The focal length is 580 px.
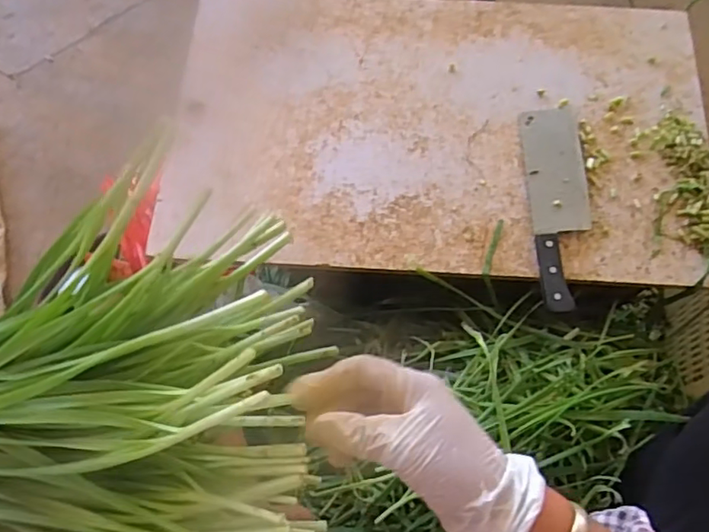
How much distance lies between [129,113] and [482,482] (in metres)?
1.07

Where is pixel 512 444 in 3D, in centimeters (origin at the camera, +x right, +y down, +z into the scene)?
(16.0, 18.0, 57.5)

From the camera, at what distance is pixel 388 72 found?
75.5cm

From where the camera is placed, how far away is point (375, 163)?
709mm

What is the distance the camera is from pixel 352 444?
327 mm

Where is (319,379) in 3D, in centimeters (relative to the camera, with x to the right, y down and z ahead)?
(-2.1, 6.9, 35.3)

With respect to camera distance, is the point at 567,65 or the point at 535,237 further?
the point at 567,65

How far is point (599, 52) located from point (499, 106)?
15.6 centimetres

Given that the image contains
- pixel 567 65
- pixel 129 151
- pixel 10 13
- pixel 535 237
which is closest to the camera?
pixel 535 237

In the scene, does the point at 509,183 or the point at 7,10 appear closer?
the point at 509,183

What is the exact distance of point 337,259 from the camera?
0.67m

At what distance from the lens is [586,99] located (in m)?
0.72

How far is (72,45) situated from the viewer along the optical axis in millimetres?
1244

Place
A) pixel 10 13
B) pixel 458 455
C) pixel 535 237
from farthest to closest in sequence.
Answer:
pixel 10 13 > pixel 535 237 > pixel 458 455

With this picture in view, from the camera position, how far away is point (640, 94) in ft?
2.35

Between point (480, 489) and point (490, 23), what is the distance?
65.6 centimetres

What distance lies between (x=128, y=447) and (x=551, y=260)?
485mm

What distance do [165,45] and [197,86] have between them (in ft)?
1.85

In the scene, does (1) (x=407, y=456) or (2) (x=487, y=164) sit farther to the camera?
(2) (x=487, y=164)

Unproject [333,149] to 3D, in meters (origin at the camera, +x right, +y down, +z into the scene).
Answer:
(-0.025, -0.143, 0.720)

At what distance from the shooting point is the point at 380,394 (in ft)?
1.15

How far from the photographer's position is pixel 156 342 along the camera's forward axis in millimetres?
331

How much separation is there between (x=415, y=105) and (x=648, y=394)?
442 mm
